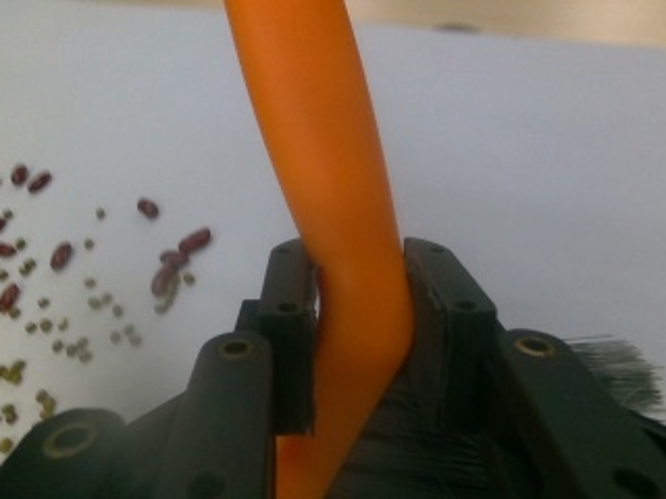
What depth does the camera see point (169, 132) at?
28.2 centimeters.
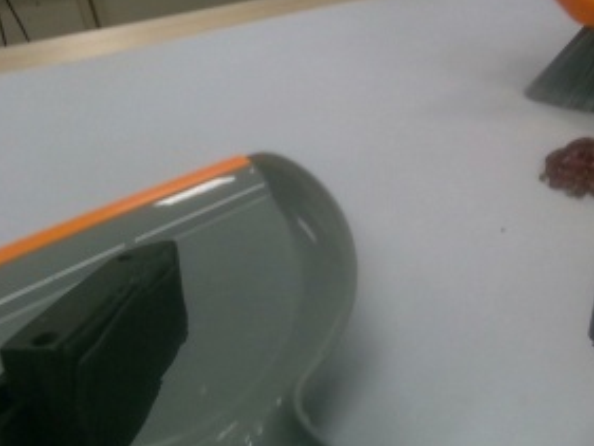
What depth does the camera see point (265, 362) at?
17.6 centimeters.
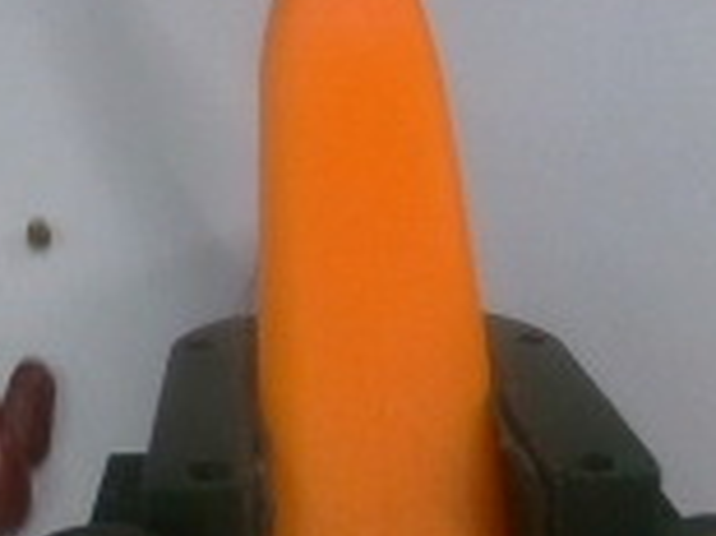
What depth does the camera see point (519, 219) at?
19.8 centimeters.
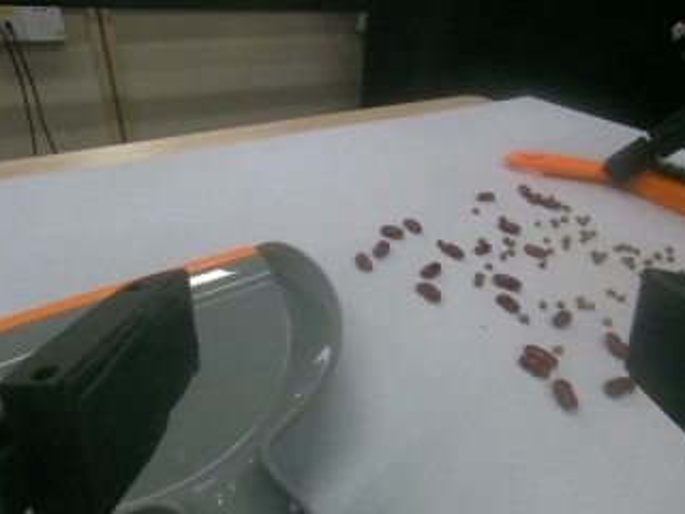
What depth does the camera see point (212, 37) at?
142.0 centimeters.
